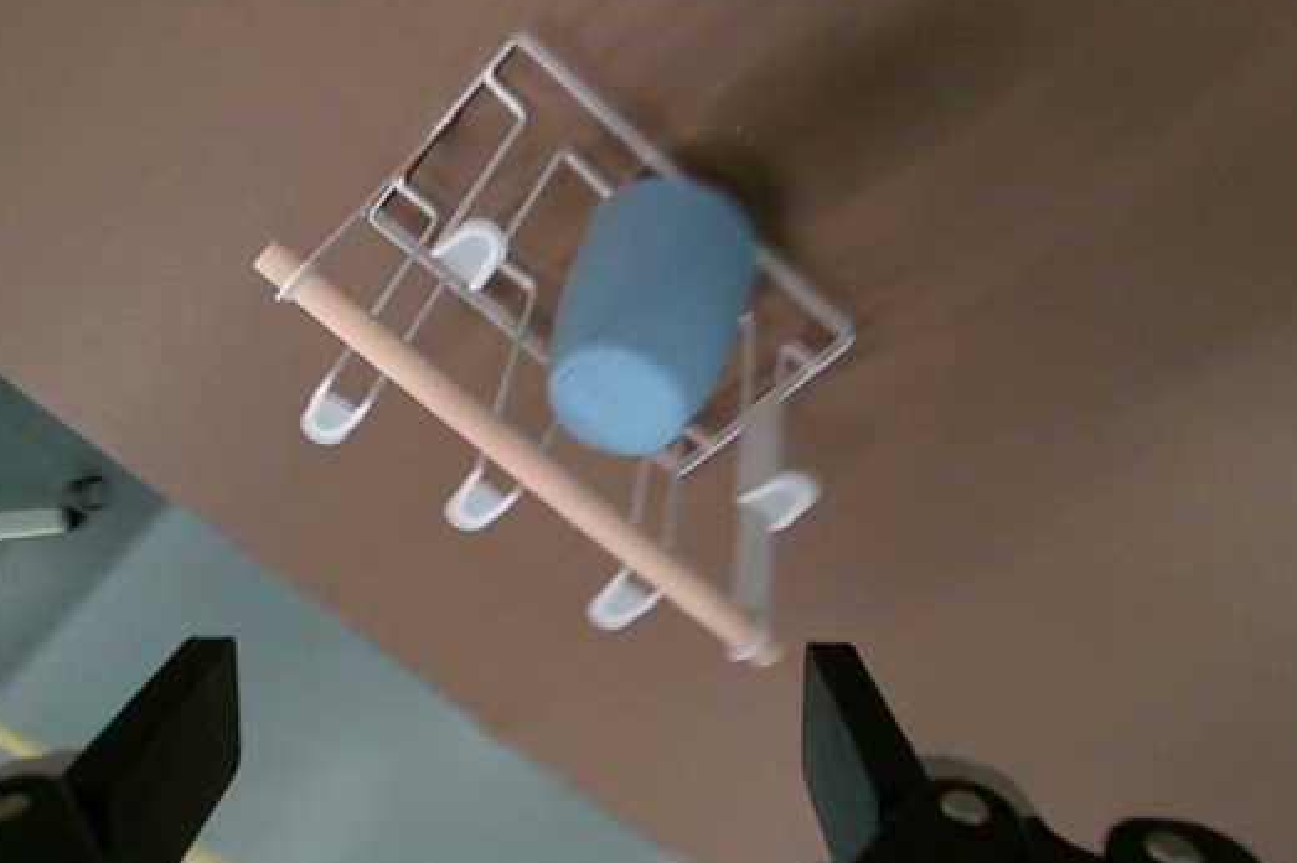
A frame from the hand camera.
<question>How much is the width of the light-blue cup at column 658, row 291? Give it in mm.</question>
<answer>about 70 mm</answer>
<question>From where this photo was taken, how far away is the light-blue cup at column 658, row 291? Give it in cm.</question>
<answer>about 36.6 cm</answer>
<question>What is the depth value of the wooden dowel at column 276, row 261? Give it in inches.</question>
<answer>about 12.9 in</answer>
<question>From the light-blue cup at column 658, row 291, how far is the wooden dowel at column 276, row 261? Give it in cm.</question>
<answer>about 13.9 cm</answer>
